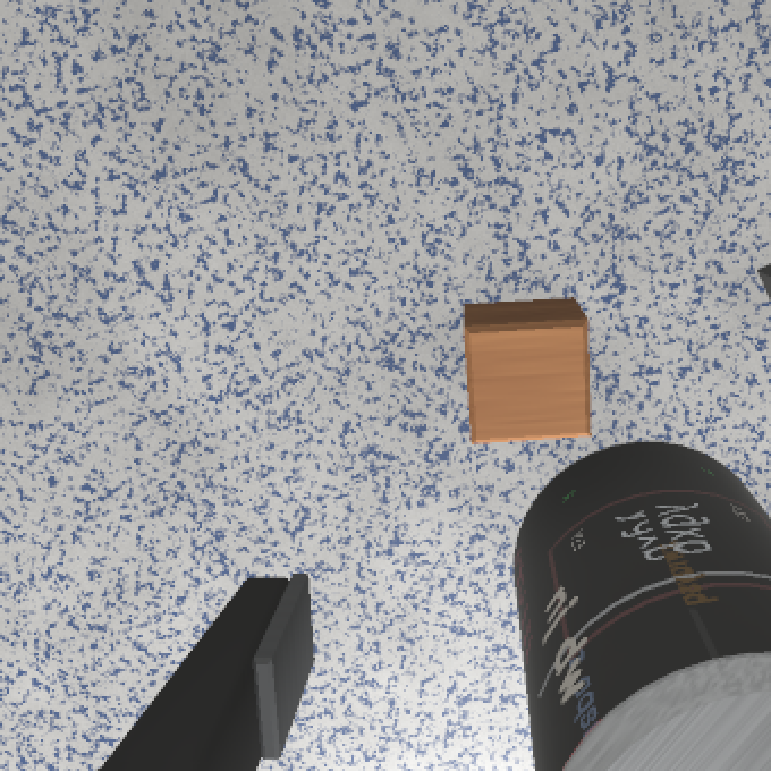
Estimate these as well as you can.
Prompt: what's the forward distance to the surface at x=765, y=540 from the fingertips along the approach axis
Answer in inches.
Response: 3 inches

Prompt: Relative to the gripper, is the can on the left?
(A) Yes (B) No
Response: B

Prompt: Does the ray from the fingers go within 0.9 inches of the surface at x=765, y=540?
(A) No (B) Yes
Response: A

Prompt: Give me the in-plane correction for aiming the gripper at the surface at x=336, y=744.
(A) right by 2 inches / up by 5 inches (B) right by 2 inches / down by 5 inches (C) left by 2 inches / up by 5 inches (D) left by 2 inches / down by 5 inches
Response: D

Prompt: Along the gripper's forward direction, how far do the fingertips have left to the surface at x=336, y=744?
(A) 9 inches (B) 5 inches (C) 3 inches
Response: B

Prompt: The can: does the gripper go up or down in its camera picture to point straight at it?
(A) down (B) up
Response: A

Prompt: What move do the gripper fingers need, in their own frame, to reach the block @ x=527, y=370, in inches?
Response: Left by 0 inches / up by 0 inches / forward by 4 inches

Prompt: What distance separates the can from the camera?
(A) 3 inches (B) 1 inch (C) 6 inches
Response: C

